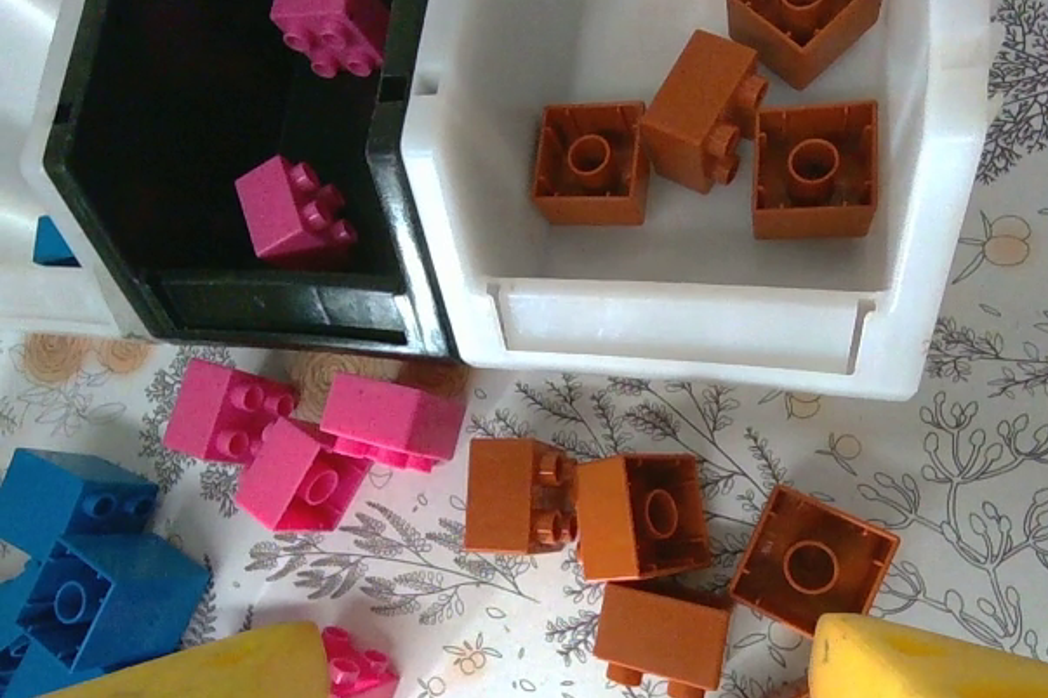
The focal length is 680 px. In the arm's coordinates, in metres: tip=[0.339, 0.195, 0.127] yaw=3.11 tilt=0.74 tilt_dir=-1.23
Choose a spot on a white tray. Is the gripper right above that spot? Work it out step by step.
White tray: at (682, 296)
Going straight down, the gripper lands at: (669, 610)
Gap right in the picture: about 0.010 m
Gap up in the picture: about 0.075 m
Picture right, in the arm's axes = (cos(yaw), sin(yaw)) = (cos(3.11), sin(3.11)) = (-1.000, 0.032)
Picture up, in the arm's axes = (-sin(yaw), cos(yaw)) = (-0.032, -1.000)
Move = gap right * picture right + gap up * picture up = 0.010 * (-1.000, 0.032) + 0.075 * (-0.032, -1.000) = (-0.012, -0.075) m
New position = tip + move = (0.339, 0.195) + (-0.012, -0.075) = (0.327, 0.120) m
Length of the move = sqrt((-0.012)^2 + (-0.075)^2) = 0.076 m
Lined up (within 0.02 m)? 0.076 >= 0.02, so no
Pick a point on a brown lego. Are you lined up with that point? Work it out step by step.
Brown lego: at (704, 108)
Going straight down, the gripper lands at: (669, 610)
Gap right in the picture: about 0.019 m
Gap up in the picture: about 0.133 m
Picture right, in the arm's axes = (cos(yaw), sin(yaw)) = (cos(3.11), sin(3.11)) = (-1.000, 0.032)
Picture up, in the arm's axes = (-sin(yaw), cos(yaw)) = (-0.032, -1.000)
Move = gap right * picture right + gap up * picture up = 0.019 * (-1.000, 0.032) + 0.133 * (-0.032, -1.000) = (-0.023, -0.132) m
New position = tip + move = (0.339, 0.195) + (-0.023, -0.132) = (0.316, 0.063) m
Length of the move = sqrt((-0.023)^2 + (-0.132)^2) = 0.134 m
Lined up (within 0.02 m)? 0.134 >= 0.02, so no
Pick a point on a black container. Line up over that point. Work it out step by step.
Black container: at (183, 91)
Going straight down, the gripper lands at: (669, 610)
Gap right in the picture: about -0.150 m
Gap up in the picture: about 0.169 m
Picture right, in the arm's axes = (cos(yaw), sin(yaw)) = (cos(3.11), sin(3.11)) = (-1.000, 0.032)
Picture up, in the arm's axes = (-sin(yaw), cos(yaw)) = (-0.032, -1.000)
Move = gap right * picture right + gap up * picture up = -0.150 * (-1.000, 0.032) + 0.169 * (-0.032, -1.000) = (0.145, -0.174) m
New position = tip + move = (0.339, 0.195) + (0.145, -0.174) = (0.484, 0.021) m
Length of the move = sqrt(0.145^2 + (-0.174)^2) = 0.226 m
Lined up before moving (within 0.02 m)? 0.226 >= 0.02, so no
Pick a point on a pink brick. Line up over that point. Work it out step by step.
Pink brick: at (226, 408)
Going straight down, the gripper lands at: (669, 610)
Gap right in the picture: about -0.143 m
Gap up in the picture: about 0.064 m
Picture right, in the arm's axes = (cos(yaw), sin(yaw)) = (cos(3.11), sin(3.11)) = (-1.000, 0.032)
Picture up, in the arm's axes = (-sin(yaw), cos(yaw)) = (-0.032, -1.000)
Move = gap right * picture right + gap up * picture up = -0.143 * (-1.000, 0.032) + 0.064 * (-0.032, -1.000) = (0.141, -0.069) m
New position = tip + move = (0.339, 0.195) + (0.141, -0.069) = (0.480, 0.126) m
Length of the move = sqrt(0.141^2 + (-0.069)^2) = 0.157 m
Lined up before moving (within 0.02 m)? 0.157 >= 0.02, so no
